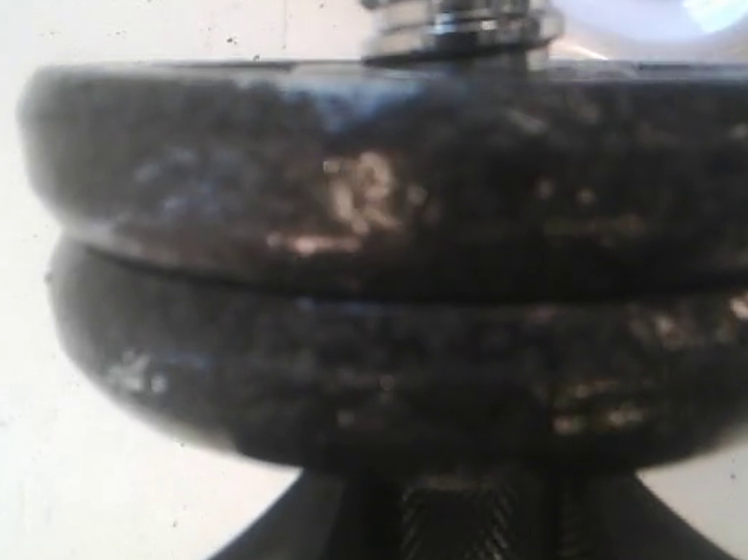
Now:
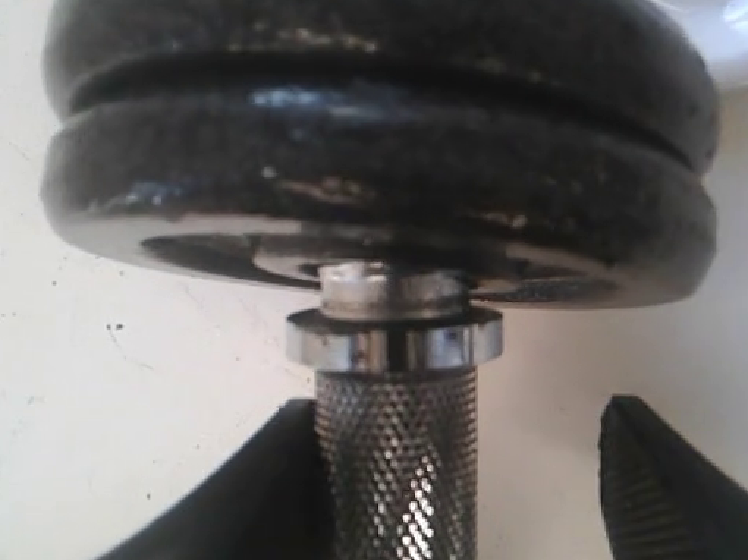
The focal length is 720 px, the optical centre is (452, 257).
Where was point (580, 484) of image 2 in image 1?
hidden
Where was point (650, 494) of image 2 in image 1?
on the gripper
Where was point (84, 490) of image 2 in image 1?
[141, 447]
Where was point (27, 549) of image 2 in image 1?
[90, 500]
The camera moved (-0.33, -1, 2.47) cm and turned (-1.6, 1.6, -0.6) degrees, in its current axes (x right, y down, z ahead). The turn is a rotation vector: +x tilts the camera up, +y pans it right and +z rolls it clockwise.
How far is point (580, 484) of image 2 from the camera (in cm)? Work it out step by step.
Same point in image 1: hidden, so can't triangulate
Depth by eye ≈ 15.2 cm
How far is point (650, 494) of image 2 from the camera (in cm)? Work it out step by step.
Same point in image 1: it moves with the camera, so can't triangulate
Depth by eye ≈ 9.2 cm
